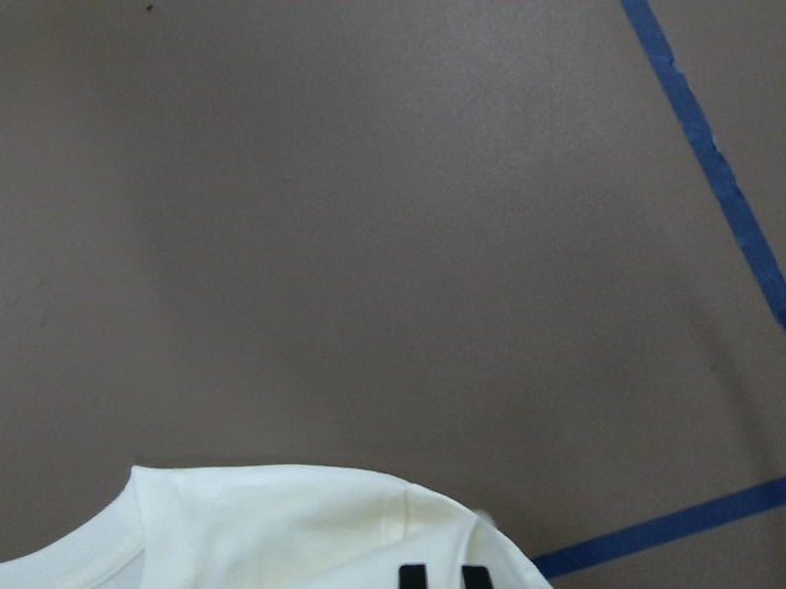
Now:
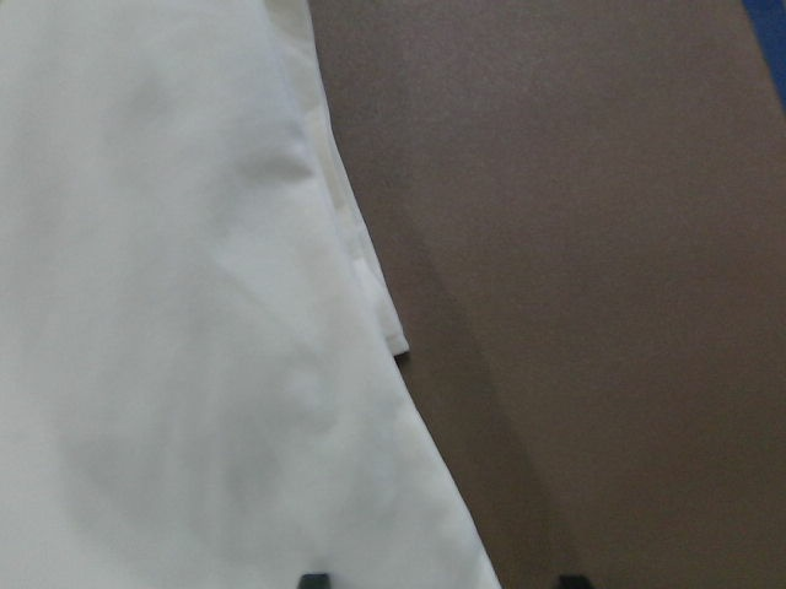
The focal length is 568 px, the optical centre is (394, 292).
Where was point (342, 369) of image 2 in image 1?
out of view
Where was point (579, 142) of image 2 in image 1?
out of view
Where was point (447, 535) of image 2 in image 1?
out of view
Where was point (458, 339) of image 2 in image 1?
out of view
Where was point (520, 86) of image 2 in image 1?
out of view
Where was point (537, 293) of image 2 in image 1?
out of view
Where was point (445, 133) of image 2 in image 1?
out of view
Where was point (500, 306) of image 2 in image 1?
out of view
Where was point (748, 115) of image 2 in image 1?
out of view
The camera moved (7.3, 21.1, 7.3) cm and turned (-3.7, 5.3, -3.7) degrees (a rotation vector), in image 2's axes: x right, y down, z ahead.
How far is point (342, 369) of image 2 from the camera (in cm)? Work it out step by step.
Same point in image 1: out of view, so can't triangulate
Depth ≈ 15.4 cm
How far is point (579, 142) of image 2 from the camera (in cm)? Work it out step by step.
Same point in image 1: out of view, so can't triangulate
Depth ≈ 15.8 cm
